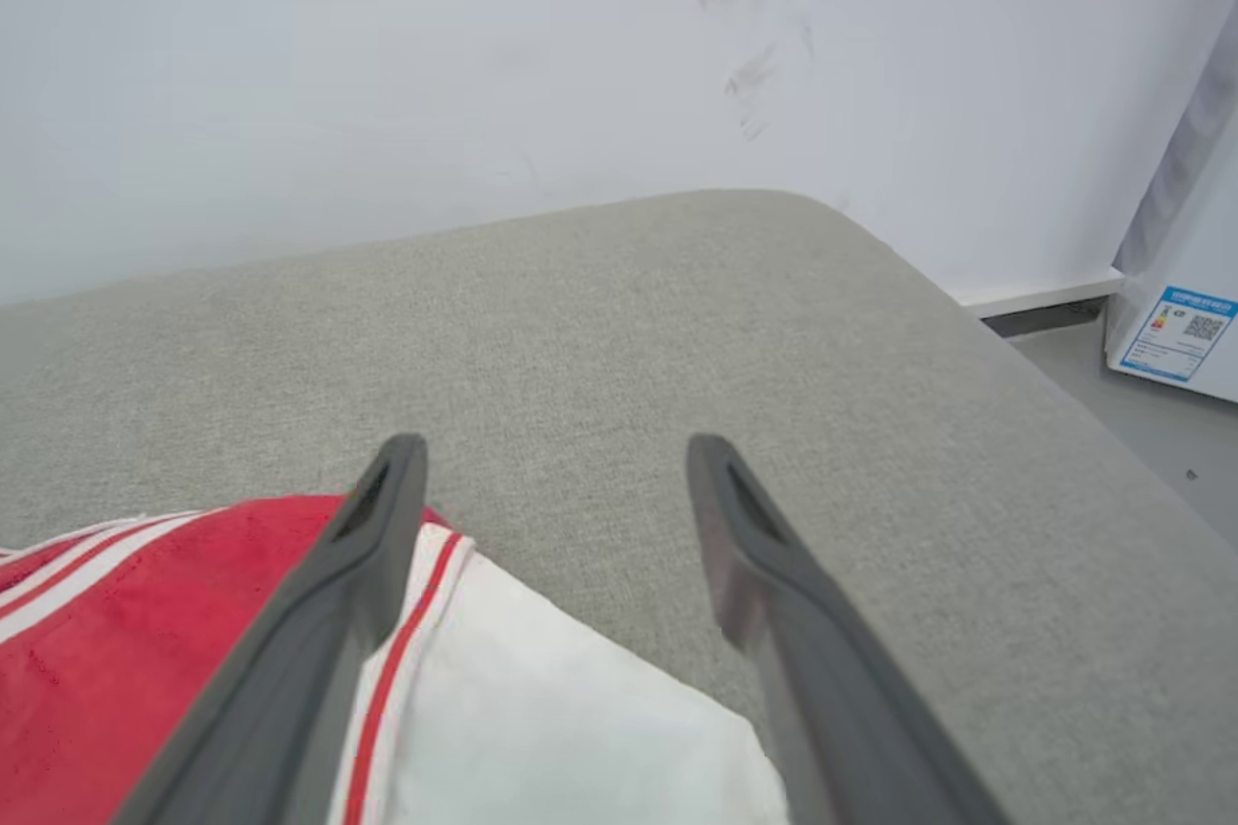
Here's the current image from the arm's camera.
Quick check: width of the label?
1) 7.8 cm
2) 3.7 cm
1
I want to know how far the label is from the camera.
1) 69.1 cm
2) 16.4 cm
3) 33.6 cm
1
